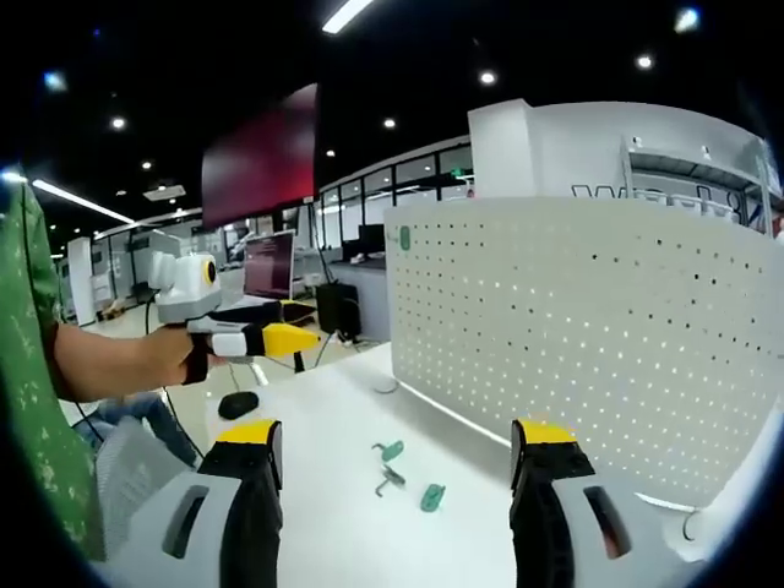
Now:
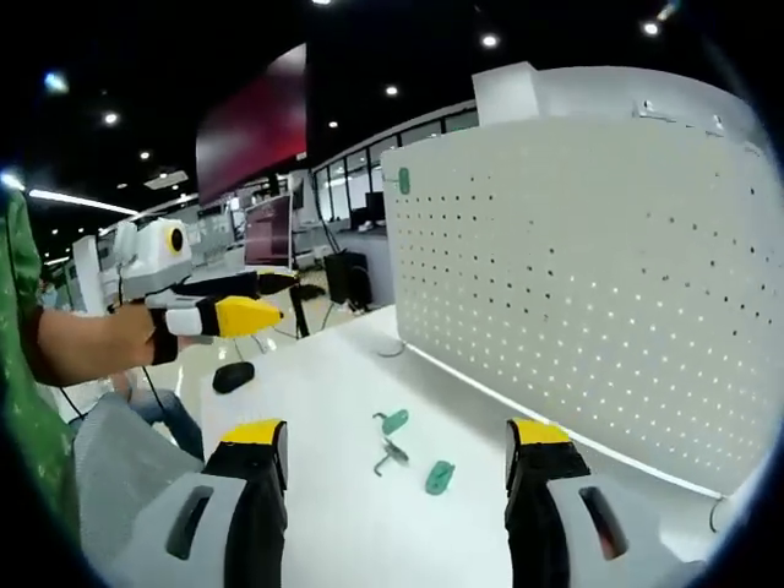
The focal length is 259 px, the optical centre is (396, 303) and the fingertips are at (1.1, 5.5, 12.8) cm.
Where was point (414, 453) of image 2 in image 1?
[410, 477]
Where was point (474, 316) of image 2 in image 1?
[463, 362]
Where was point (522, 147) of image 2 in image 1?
[514, 220]
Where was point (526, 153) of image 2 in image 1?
[517, 226]
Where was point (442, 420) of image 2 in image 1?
[434, 451]
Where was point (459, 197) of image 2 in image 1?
[455, 258]
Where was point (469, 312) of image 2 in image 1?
[459, 357]
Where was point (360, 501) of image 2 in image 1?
[361, 519]
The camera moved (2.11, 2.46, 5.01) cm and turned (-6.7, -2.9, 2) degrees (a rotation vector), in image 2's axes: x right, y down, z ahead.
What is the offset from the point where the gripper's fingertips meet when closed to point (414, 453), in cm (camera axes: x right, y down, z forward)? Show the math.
Match in image 1: (410, 477)
Lens distortion: too large to triangulate
Estimated depth ≈ 28.2 cm
Right of the camera ≈ 2.3 cm
Down from the camera ≈ 18.6 cm
From the fingertips = (right, down, depth) - fingertips = (2.3, 18.6, 28.2) - (1.1, 5.5, 12.8) = (1.2, 13.1, 15.4) cm
Would closing now pinch that exact spot? no
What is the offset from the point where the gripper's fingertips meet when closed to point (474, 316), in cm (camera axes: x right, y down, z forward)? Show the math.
Match in image 1: (463, 362)
Lens distortion: too large to triangulate
Estimated depth ≈ 34.8 cm
Right of the camera ≈ 10.9 cm
Down from the camera ≈ 1.9 cm
From the fingertips = (right, down, depth) - fingertips = (10.9, 1.9, 34.8) - (1.1, 5.5, 12.8) = (9.8, -3.6, 22.0) cm
Would closing now pinch that exact spot? no
